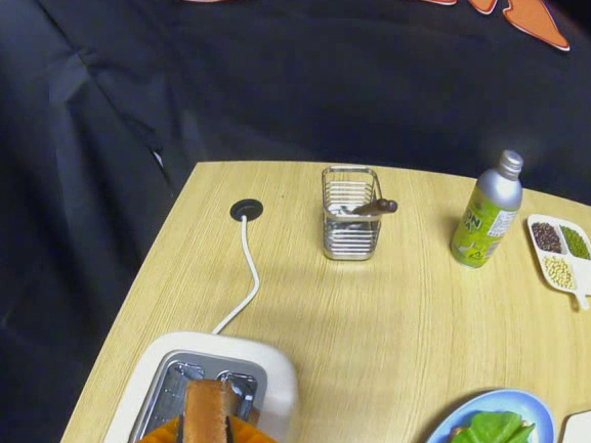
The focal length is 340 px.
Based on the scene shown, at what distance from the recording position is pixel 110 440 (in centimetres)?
15.2

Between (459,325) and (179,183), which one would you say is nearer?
(459,325)

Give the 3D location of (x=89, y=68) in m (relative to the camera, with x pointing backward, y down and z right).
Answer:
(-0.638, -0.471, -0.453)

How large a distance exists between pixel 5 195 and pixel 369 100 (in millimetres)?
801

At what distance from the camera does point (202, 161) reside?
934mm

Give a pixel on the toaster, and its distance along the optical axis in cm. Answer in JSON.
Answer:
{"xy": [279, 391], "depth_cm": 19.3}

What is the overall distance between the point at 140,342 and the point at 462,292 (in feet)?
1.505

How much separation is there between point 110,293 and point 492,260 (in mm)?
926

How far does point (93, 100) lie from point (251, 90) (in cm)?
38.4

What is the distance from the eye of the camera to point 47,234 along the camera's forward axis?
65.0 cm

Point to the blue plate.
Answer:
[530,415]

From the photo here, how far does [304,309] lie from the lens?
1.393ft

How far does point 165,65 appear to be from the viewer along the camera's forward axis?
0.699 meters

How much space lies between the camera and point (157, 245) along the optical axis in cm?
53.7

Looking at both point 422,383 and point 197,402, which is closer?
point 197,402

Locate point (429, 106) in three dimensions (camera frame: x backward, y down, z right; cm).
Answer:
(-59.8, -26.9, 27.8)

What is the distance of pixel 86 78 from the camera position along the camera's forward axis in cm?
64.2

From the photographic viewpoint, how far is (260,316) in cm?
41.9

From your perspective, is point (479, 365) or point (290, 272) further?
point (290, 272)
